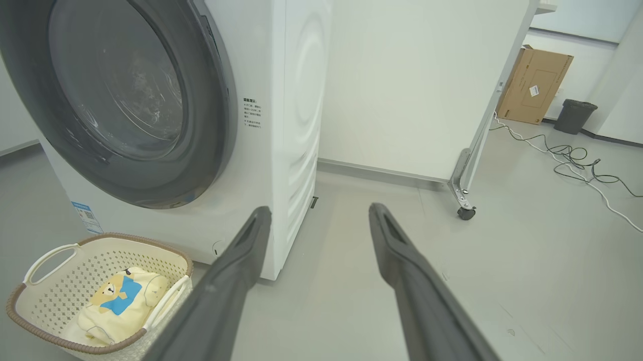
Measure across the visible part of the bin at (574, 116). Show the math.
True span ≈ 23.9 cm
Opposite edges: (561, 111), (586, 121)
Apparent span = √((586 − 561)² + (121 − 111)²) = 27 px
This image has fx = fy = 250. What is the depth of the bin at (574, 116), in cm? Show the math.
Depth = focal length × true span / apparent span = 250 × 23.9 / 27 = 221.3 cm
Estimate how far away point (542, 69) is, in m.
2.302
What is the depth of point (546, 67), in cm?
229.3
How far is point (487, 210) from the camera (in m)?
1.054
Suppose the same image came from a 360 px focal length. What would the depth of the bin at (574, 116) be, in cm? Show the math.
Depth = focal length × true span / apparent span = 360 × 23.9 / 27 = 318.7 cm
